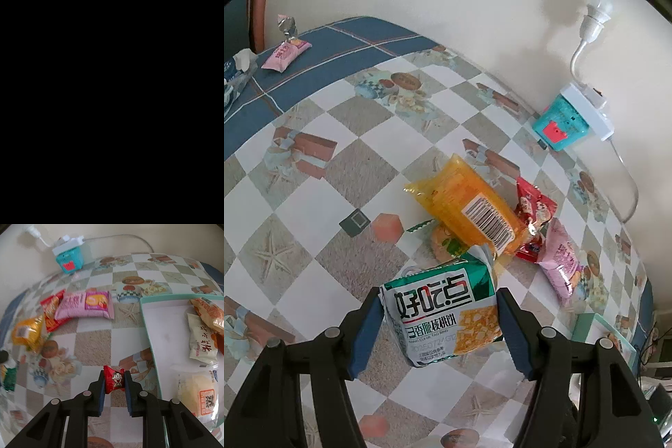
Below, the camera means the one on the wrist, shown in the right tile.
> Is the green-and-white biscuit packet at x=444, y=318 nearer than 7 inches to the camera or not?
yes
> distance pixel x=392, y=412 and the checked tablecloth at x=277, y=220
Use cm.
~21.3 centimeters
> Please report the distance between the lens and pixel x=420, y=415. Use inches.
~5.6 inches
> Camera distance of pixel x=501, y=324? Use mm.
~97 millimeters
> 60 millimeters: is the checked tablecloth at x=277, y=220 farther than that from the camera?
yes
